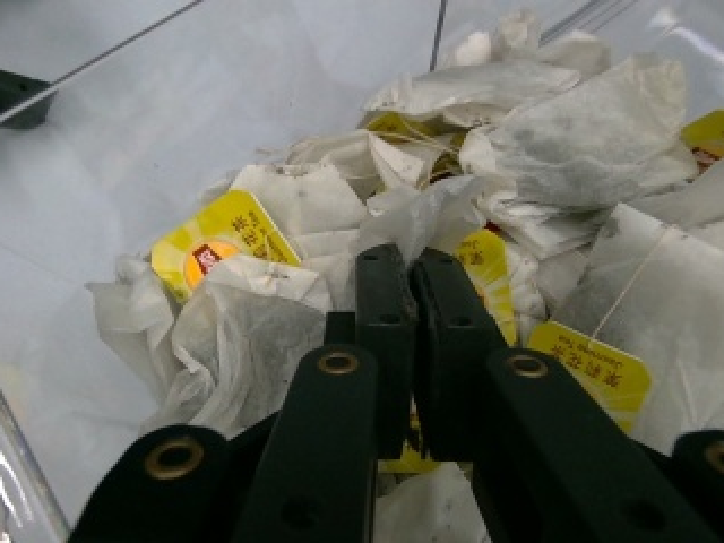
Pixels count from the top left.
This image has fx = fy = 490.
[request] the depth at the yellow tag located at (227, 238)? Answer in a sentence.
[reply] The yellow tag located at (227, 238) sits 4.8 in from the camera.
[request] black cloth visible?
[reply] No.
